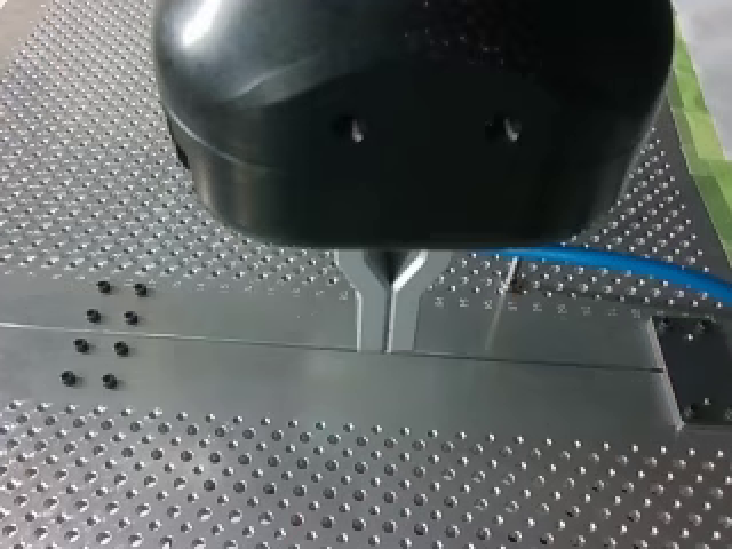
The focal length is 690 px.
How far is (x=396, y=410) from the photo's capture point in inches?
19.84

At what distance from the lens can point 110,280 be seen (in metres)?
0.572

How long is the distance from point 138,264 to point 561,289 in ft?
1.179

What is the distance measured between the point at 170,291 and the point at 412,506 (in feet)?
0.861

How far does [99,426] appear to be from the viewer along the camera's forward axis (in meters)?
0.480

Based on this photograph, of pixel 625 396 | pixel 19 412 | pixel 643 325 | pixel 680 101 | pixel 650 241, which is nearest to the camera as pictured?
pixel 19 412

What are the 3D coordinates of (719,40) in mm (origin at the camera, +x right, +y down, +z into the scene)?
(439, -291, 895)

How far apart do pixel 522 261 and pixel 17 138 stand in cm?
50.8

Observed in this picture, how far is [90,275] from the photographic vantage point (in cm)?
57.4

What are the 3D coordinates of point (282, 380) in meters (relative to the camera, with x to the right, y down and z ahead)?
(-0.062, 0.080, 0.515)

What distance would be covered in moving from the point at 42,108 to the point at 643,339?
626 mm

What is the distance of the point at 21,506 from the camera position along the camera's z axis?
438 millimetres

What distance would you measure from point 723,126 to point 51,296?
0.694m

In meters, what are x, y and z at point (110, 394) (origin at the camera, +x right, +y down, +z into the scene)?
(-0.186, 0.088, 0.499)

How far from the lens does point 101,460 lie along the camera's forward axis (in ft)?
1.519

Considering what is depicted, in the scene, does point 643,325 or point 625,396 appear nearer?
point 625,396

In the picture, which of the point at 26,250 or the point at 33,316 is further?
the point at 26,250

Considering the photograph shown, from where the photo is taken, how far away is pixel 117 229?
0.612 metres

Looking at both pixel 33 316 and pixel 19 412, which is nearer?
pixel 19 412

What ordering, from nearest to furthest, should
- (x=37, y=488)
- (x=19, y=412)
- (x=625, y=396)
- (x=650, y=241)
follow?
(x=37, y=488)
(x=19, y=412)
(x=625, y=396)
(x=650, y=241)

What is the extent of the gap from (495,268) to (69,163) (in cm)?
41.7

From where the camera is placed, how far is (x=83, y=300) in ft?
1.824

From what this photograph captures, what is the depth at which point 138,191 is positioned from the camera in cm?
64.8
